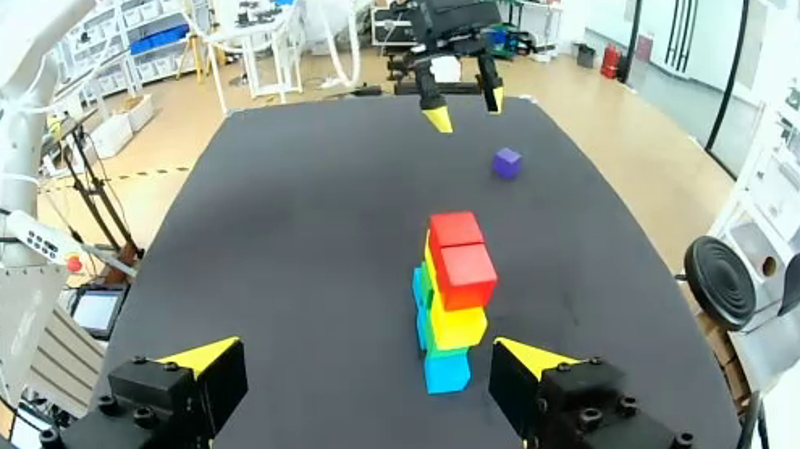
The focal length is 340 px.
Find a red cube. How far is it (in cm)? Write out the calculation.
Pixel: (464, 268)
Opposite edges: (461, 246), (470, 307)
Apparent size = sqrt((470 - 461)**2 + (307 - 246)**2) = 62 px
Real size ~ 3.9 cm
Depth = focal length * real size / apparent size = 340 * 3.9 / 62 = 21.4 cm
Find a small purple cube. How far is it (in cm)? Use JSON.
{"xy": [508, 162], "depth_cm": 45.8}
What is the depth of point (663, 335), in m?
0.262
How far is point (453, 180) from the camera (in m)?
0.470
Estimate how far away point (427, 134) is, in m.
0.565
